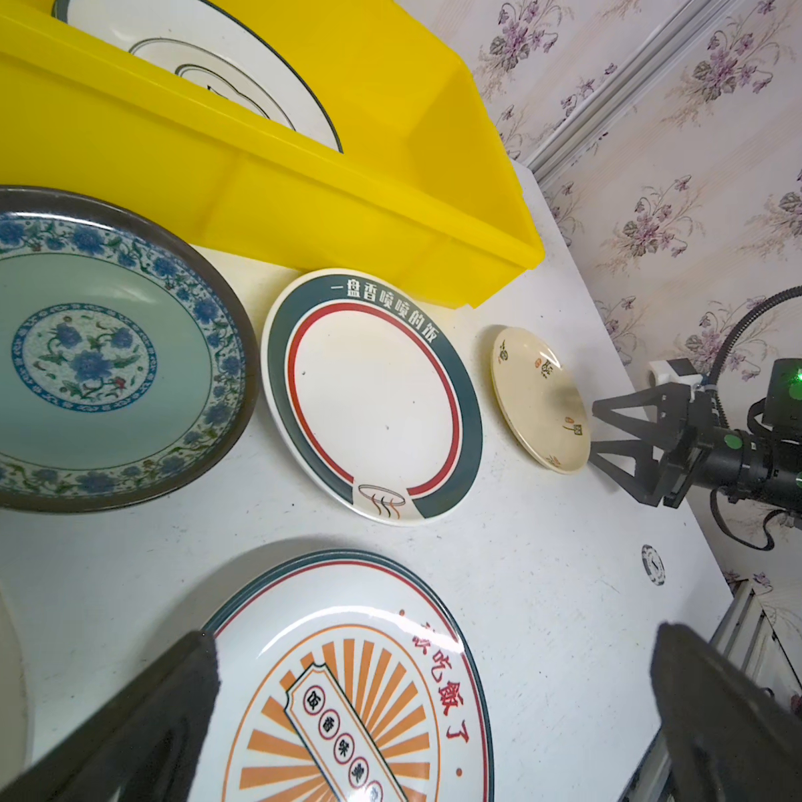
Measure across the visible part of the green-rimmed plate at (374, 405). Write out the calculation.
True size ≈ 17.4 cm
Edge pixels: (297, 281), (446, 512)
Size in the image = √((446 − 297)² + (512 − 281)²) = 275 px
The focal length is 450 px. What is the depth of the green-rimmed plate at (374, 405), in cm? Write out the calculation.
Depth = focal length × true size ÷ size in the image = 450 × 17.4 ÷ 275 = 28.5 cm
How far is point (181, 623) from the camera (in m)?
0.195
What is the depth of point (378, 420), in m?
0.311
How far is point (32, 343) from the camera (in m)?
0.197
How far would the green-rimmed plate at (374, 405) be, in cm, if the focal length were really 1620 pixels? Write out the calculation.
Depth = focal length × true size ÷ size in the image = 1620 × 17.4 ÷ 275 = 102.5 cm
